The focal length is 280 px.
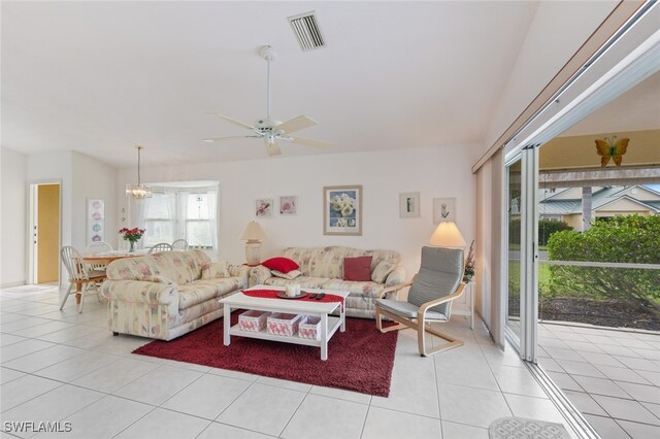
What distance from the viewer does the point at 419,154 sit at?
14.5ft

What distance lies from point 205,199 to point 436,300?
5376 mm

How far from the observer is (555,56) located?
6.02 feet

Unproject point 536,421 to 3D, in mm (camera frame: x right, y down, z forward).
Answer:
(1181, 1157, 1587)

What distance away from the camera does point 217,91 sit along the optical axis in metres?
3.25

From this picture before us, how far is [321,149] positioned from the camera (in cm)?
475

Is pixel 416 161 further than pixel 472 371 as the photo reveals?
Yes

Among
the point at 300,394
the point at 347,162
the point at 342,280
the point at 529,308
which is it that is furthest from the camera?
the point at 347,162

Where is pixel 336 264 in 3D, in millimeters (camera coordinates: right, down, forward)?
(107, 716, 4434)

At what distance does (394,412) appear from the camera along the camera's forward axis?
186cm

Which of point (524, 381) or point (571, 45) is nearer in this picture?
point (571, 45)

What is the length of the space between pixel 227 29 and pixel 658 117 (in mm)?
2942

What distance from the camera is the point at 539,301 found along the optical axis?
9.08 ft

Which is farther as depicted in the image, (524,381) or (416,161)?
(416,161)

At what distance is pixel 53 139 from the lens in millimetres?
4941

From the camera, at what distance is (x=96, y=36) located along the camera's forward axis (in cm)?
251

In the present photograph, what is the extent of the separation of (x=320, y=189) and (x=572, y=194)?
342 cm

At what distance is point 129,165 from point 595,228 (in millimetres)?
7659

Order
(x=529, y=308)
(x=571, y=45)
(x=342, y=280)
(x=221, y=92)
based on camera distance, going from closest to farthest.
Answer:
(x=571, y=45) → (x=529, y=308) → (x=221, y=92) → (x=342, y=280)

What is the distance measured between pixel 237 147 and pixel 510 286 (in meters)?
4.47

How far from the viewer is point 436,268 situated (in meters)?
3.25

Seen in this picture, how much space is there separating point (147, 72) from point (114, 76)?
45 cm

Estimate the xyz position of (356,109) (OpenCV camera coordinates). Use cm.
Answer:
(34, -141, 357)
